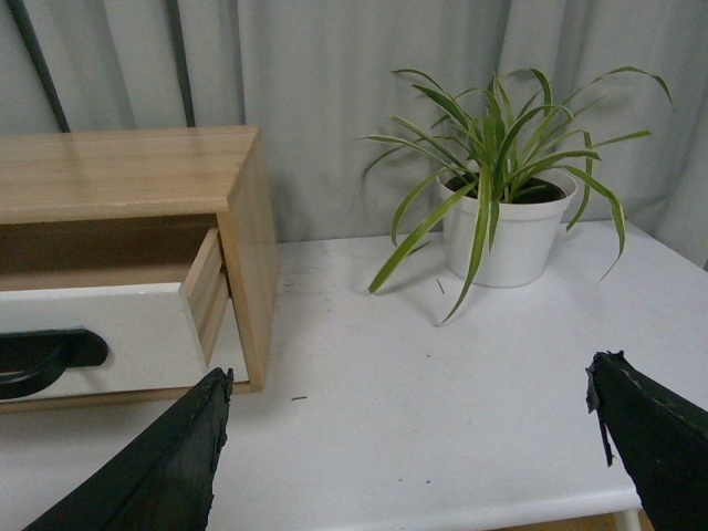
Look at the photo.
<question>Ignoring left-right and up-down, how far ahead of the fingers along the tool axis is the drawer at (122, 326)? (in m) Tell me briefly.</question>
<answer>Around 0.139 m forward.</answer>
<question>How far should the hand move laterally to line up with the drawer at (122, 326)? (in m) Tell me briefly.</question>
<answer>0.151 m left, more or less.</answer>
